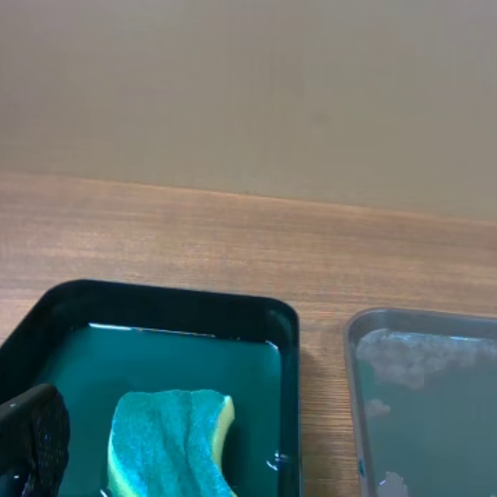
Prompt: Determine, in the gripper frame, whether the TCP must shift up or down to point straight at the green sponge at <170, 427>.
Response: Down

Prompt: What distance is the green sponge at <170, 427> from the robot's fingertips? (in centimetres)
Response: Roughly 17.9 cm

